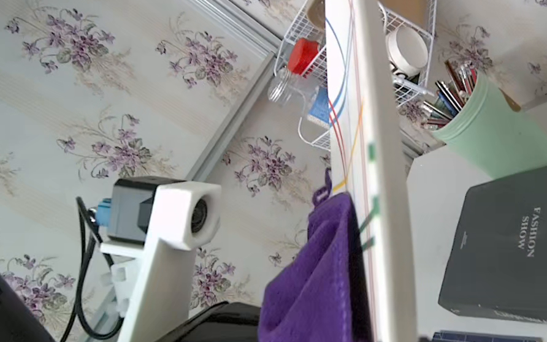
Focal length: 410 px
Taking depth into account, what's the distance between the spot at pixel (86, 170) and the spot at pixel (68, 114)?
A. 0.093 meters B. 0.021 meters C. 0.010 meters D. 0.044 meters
A. 0.093 meters
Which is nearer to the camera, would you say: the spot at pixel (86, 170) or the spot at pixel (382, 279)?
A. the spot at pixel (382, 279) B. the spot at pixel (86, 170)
A. the spot at pixel (382, 279)
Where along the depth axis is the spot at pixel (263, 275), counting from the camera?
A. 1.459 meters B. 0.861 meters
B. 0.861 meters
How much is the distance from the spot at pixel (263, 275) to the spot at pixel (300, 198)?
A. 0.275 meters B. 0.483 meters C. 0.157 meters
C. 0.157 meters
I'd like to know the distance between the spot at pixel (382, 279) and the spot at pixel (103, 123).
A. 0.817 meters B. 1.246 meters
A. 0.817 meters
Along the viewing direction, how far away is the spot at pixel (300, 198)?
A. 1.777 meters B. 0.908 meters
B. 0.908 meters
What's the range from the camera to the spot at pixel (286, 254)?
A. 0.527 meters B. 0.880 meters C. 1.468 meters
B. 0.880 meters
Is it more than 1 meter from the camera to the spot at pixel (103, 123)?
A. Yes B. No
B. No
